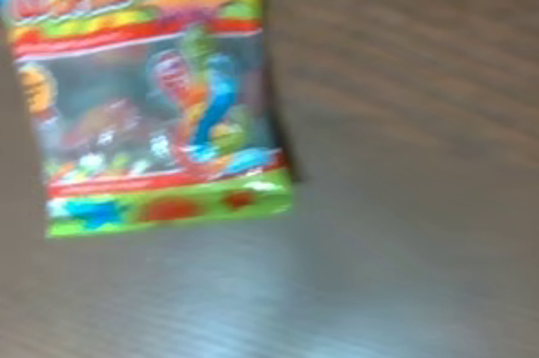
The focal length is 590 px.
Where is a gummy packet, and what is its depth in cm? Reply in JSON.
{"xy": [128, 2], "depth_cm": 29.0}
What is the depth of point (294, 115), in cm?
32.3
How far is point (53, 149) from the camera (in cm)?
31.6
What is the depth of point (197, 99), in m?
0.297
